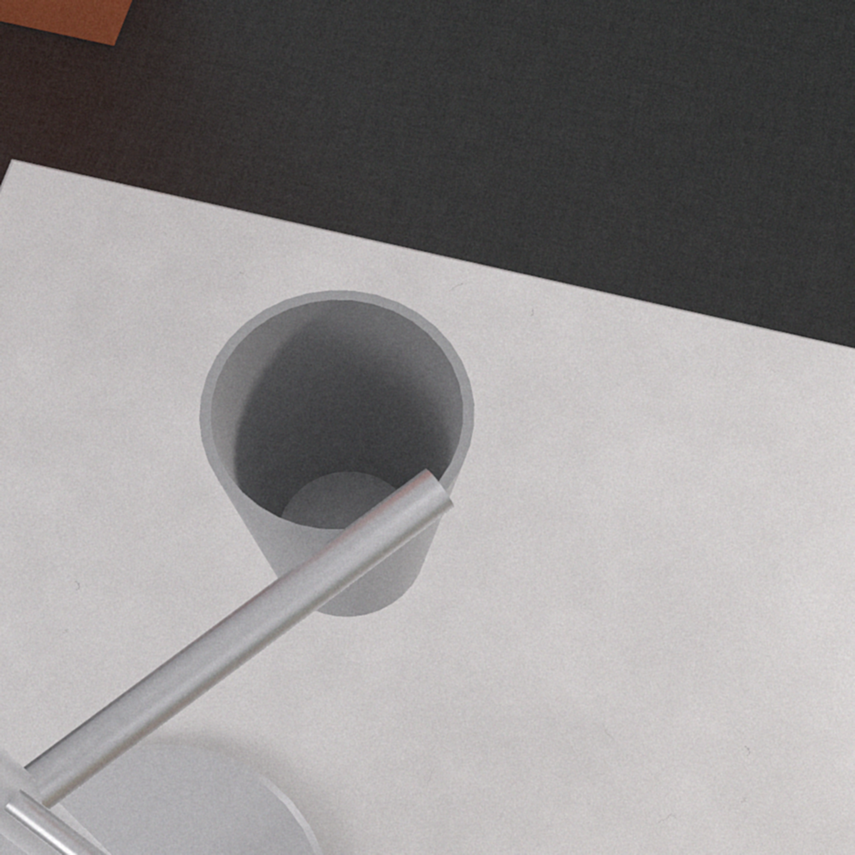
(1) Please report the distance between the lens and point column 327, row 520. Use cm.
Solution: 51.7 cm.
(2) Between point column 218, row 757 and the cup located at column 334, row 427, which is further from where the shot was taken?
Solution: Point column 218, row 757.
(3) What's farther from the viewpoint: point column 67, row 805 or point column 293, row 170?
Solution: Point column 293, row 170.
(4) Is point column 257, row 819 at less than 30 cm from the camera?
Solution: No.
